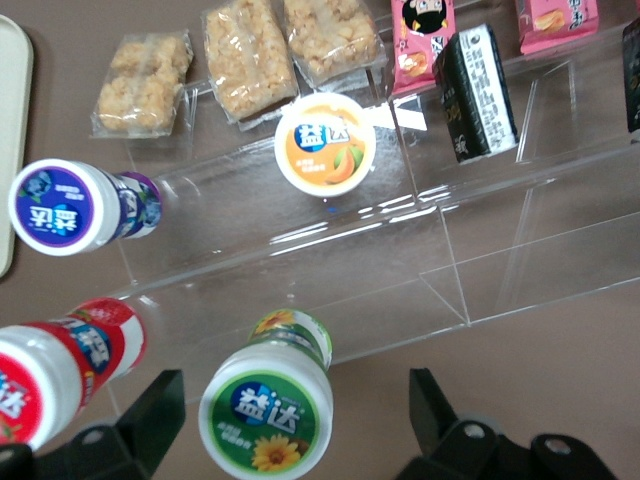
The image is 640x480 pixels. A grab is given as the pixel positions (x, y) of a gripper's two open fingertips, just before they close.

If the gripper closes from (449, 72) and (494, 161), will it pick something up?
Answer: No

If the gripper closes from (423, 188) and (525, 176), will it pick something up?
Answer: No

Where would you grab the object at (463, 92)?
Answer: [[420, 121], [520, 87]]

